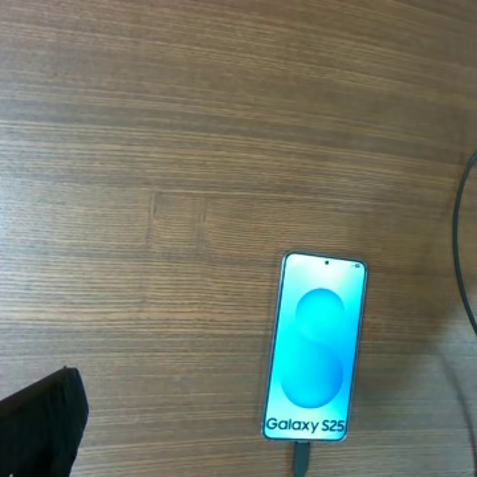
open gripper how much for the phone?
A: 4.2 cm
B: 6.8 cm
B
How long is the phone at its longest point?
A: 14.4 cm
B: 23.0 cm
A
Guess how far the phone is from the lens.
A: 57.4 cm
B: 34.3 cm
B
